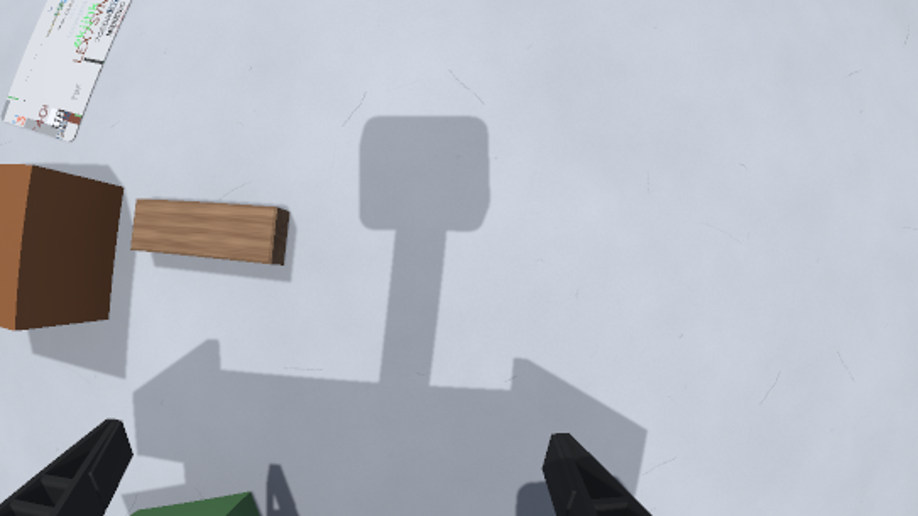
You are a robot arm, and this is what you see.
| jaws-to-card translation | left 5 inches, up 3 inches and forward 5 inches |
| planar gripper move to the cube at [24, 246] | left 4 inches and up 1 inch |
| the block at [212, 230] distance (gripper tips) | 3 inches |
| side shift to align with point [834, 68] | right 7 inches |
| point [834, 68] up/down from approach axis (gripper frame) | up 4 inches |
